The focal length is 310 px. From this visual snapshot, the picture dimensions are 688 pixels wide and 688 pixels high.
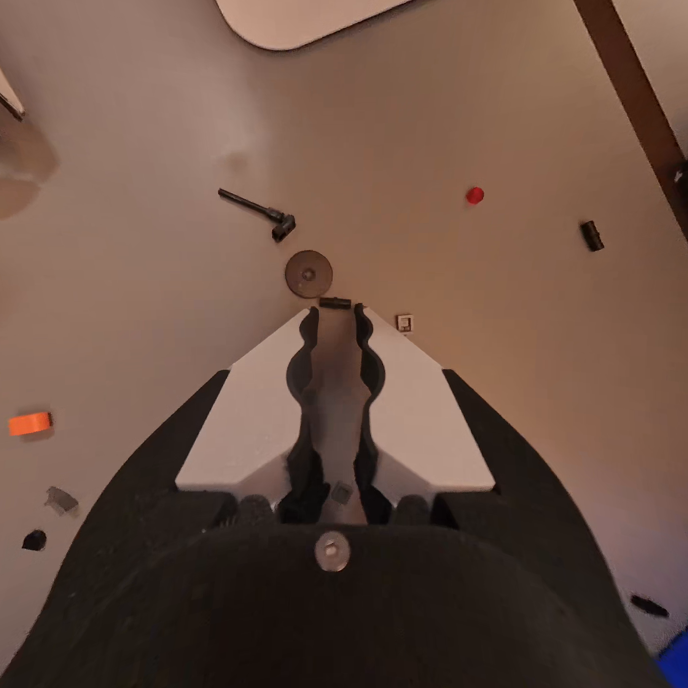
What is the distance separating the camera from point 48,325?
0.147m

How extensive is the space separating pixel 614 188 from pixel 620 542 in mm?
191

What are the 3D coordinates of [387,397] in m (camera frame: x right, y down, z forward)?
(0.012, 0.015, 0.084)

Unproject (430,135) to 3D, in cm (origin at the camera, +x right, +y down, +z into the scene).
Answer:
(4.6, -11.0, 16.2)

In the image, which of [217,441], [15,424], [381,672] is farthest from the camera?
[15,424]

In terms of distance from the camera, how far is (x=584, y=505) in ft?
0.551

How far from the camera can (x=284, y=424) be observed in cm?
7.6

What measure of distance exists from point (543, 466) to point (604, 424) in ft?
0.460

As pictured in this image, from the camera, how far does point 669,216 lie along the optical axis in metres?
0.173

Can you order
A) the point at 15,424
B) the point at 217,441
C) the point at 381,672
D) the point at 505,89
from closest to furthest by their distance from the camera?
1. the point at 381,672
2. the point at 217,441
3. the point at 15,424
4. the point at 505,89

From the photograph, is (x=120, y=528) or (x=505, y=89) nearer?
(x=120, y=528)

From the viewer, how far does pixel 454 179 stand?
16.3 cm

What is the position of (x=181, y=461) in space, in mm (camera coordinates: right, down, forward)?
(-35, 26, 66)

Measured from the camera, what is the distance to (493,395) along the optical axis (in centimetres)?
16.5

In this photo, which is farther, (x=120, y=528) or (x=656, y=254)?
(x=656, y=254)

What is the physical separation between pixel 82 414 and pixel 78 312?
5.0 cm

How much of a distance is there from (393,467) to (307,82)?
0.616 feet

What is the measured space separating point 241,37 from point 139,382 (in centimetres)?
18.4

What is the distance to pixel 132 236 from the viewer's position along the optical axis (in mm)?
150

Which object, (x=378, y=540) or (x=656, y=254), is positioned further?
(x=656, y=254)

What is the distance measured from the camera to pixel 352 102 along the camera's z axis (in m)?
0.159

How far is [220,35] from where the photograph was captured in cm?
15.3
